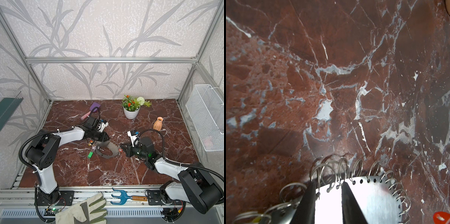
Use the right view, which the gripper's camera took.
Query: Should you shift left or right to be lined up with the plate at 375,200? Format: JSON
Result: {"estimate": "right"}
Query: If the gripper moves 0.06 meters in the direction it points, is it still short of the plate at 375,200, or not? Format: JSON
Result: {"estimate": false}
